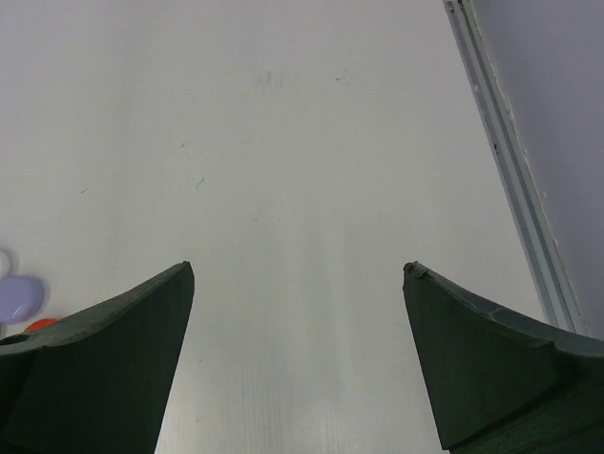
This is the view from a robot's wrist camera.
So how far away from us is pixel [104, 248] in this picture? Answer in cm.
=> 40.8 centimetres
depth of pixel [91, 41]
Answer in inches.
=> 20.5 inches
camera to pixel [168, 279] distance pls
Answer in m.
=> 0.122 metres
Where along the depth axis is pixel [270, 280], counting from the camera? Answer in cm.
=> 39.9 centimetres
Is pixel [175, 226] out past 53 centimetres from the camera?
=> no
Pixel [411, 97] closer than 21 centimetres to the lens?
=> no
